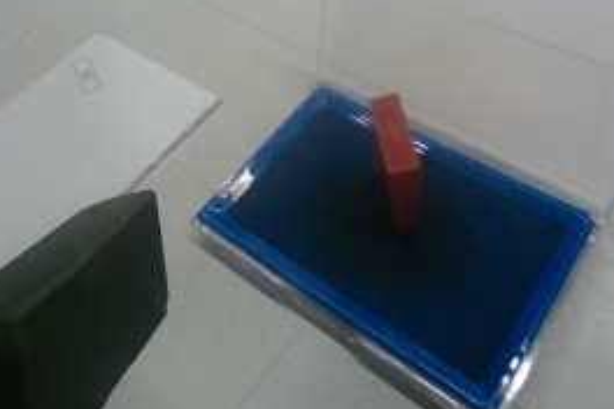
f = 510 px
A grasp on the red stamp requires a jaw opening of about 1.2 cm.
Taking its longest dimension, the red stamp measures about 5.1 cm.
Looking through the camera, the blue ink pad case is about 18.5 cm away.
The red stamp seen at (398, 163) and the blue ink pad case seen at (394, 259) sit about 4.3 cm from each other.
